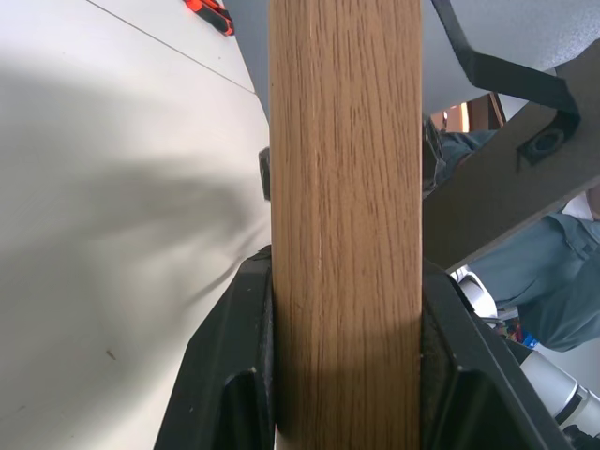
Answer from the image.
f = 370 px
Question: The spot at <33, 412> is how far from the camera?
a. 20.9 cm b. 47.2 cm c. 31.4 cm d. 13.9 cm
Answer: d

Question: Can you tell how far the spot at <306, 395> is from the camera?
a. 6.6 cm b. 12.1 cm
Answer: a

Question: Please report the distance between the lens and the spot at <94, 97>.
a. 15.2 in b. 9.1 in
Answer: b

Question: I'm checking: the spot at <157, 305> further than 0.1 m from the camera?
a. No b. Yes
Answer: b

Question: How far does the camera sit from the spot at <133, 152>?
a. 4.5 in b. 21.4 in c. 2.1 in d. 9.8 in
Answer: d

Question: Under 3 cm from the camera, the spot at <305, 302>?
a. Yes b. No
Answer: b

